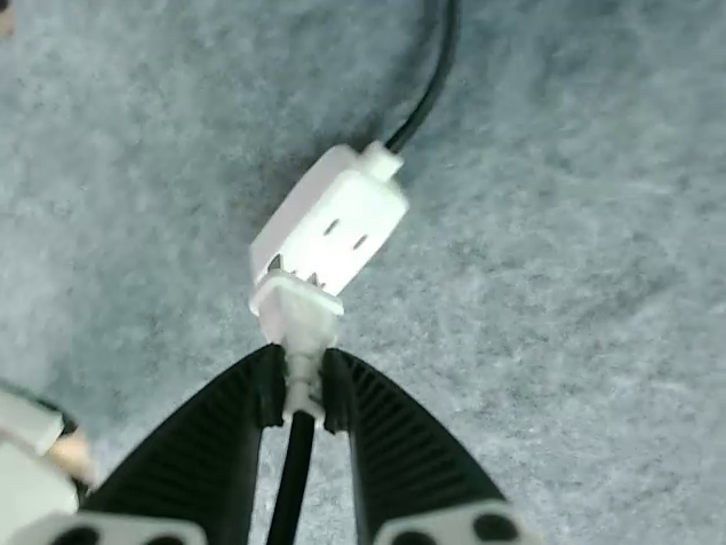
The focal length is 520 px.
- hey which is further back, pixel column 317, row 458 or the single white socket located at column 333, row 222
Answer in JSON.
- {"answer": "pixel column 317, row 458"}
- How long would a straight line from pixel column 713, row 416 to pixel column 317, row 458 be? Give it in inches. Answer in JSON.
- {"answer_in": 7.3}
- How far into the scene is pixel column 314, row 24, counting from the camera? Give it in inches. Answer in JSON.
- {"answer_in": 6.5}
- In this picture, how far from the camera is pixel column 478, row 388? Give it in inches. Answer in JSON.
- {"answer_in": 8.9}
